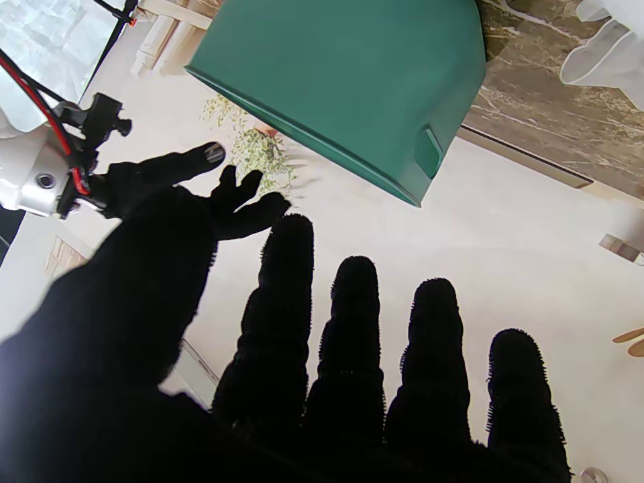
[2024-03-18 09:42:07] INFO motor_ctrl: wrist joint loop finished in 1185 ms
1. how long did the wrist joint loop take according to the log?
1185 ms
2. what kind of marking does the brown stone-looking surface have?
it has pale, marble-like veins running through it.
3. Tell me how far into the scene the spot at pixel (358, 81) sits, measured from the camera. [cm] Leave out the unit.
26.1
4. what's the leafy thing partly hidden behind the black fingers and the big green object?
a plant
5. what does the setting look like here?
it looks like an indoor room with pale, plain surfaces and a brown marbled area.
